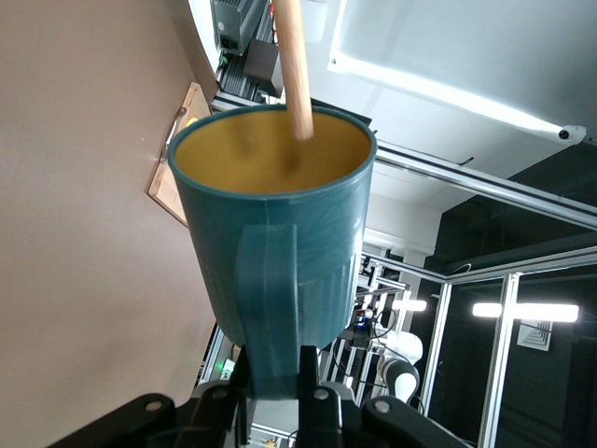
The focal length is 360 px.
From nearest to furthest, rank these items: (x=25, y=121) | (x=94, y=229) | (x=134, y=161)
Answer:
(x=25, y=121)
(x=94, y=229)
(x=134, y=161)

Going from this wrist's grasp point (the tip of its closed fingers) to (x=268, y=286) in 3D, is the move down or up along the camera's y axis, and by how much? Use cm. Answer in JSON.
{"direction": "up", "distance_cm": 4.7}

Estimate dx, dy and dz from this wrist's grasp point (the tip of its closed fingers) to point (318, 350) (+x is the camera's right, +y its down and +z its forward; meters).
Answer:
(0.018, -0.008, -0.004)

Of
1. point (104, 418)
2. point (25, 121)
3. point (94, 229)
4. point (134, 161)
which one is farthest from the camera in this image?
point (134, 161)

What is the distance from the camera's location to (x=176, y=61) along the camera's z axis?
0.62 m

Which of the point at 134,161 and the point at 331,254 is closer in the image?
the point at 331,254

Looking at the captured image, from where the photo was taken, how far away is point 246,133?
166mm

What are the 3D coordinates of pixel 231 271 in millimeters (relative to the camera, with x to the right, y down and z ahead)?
(-24, 15, 125)

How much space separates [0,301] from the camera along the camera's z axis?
384mm

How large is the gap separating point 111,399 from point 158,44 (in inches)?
28.12

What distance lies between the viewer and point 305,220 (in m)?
0.11

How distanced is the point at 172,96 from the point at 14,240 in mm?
373

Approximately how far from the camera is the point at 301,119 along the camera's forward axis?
15.2cm

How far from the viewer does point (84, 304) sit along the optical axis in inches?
21.74

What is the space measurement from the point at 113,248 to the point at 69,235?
0.416ft

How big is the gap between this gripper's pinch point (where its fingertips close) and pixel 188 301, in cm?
113.7

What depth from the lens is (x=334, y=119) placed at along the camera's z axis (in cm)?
15.6

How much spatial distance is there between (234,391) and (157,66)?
0.58 metres

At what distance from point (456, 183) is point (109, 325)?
0.79m

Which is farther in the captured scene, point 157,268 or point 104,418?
point 157,268

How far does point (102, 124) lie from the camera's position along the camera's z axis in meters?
0.47

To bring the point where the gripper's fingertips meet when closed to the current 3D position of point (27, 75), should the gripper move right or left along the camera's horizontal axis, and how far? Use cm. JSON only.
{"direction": "left", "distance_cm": 24.6}

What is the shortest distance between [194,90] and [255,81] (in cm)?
22.4

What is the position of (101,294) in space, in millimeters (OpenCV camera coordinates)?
(-332, 110, 596)

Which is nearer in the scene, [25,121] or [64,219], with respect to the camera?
[25,121]

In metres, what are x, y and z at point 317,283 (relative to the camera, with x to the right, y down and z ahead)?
(0.006, 0.020, 0.131)

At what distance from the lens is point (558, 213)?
851 mm
